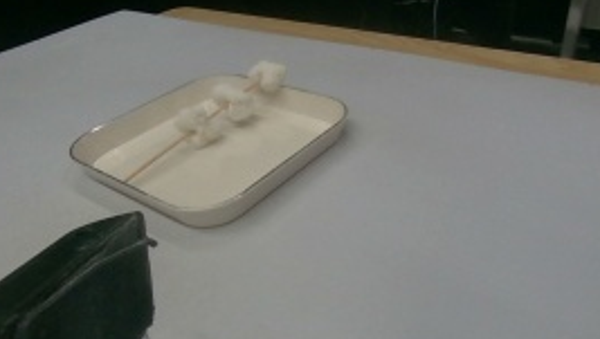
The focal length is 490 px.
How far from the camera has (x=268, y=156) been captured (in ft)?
1.09

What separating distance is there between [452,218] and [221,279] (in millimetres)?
127

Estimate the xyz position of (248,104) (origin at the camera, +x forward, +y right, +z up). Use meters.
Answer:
(0.399, -0.040, 0.051)

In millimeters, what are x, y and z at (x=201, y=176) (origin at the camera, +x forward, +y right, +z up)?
(323, -63, -5)

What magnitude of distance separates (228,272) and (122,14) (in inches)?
21.78

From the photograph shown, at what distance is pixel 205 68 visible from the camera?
49.0cm

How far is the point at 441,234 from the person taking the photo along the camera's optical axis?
0.822 feet

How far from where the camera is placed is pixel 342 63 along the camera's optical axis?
1.518ft

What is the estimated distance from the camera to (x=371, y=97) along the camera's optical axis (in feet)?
1.30

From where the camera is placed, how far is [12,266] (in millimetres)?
272

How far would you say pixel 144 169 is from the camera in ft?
1.11

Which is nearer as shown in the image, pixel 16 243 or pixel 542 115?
pixel 16 243

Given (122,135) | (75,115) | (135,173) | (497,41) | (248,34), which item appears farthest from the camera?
(497,41)

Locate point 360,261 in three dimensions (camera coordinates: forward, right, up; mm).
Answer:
(242, 31, -47)

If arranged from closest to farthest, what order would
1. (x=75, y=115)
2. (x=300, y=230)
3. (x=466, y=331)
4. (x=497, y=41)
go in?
(x=466, y=331) < (x=300, y=230) < (x=75, y=115) < (x=497, y=41)

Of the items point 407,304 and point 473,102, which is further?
point 473,102

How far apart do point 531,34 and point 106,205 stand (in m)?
1.74

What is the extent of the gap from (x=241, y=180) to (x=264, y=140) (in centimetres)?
5.2

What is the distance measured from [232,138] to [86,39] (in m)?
0.34

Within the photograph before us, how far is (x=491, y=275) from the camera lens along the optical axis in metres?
0.22

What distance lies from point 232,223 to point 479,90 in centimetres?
23.1

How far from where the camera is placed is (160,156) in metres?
0.35
